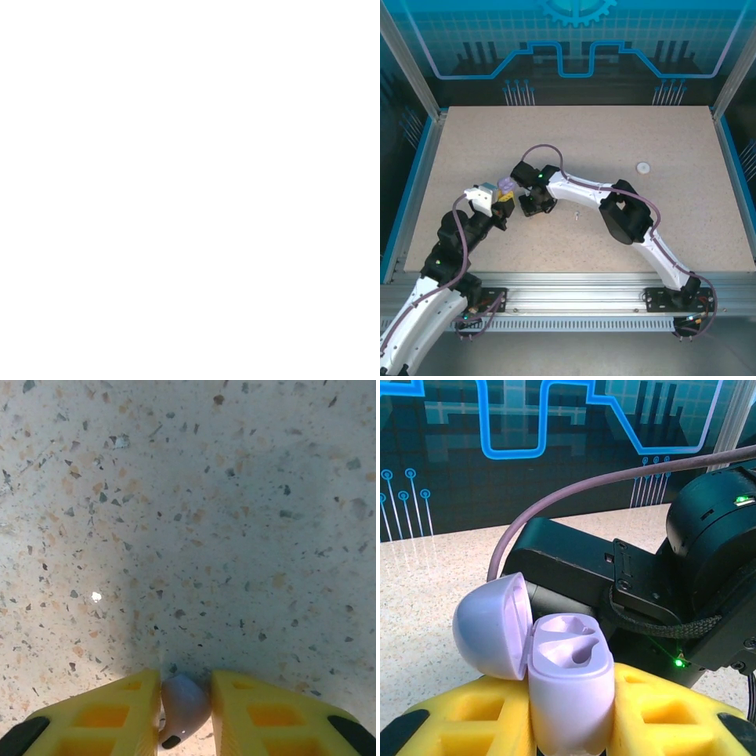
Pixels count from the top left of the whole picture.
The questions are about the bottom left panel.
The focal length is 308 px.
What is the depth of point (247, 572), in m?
0.08
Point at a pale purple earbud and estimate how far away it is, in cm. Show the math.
Location: (184, 707)
Endpoints: (183, 741), (187, 676)
Size in the image = sqrt((187 - 183)^2 + (741 - 676)^2) = 65 px
Actual size: about 1.8 cm
Depth = focal length * actual size / size in the image = 308 * 1.8 / 65 = 8.5 cm
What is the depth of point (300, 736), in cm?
5.7
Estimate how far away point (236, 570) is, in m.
0.08
